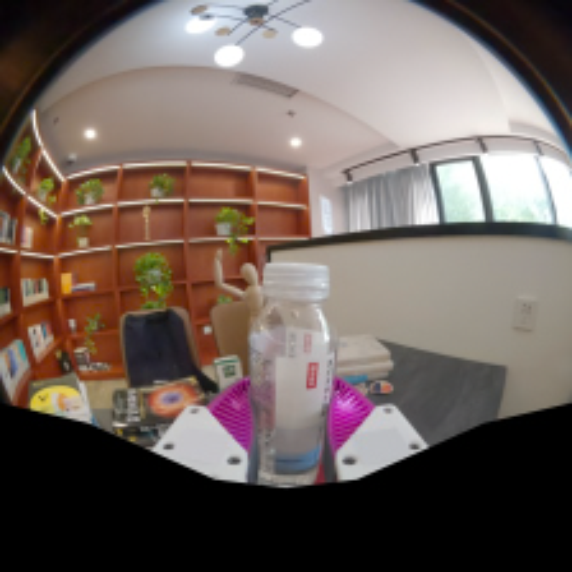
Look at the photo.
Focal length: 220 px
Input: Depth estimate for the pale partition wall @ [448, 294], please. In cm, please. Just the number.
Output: 55.1
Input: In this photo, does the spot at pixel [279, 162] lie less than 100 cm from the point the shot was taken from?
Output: no
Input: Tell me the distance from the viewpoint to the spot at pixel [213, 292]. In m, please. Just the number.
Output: 2.424
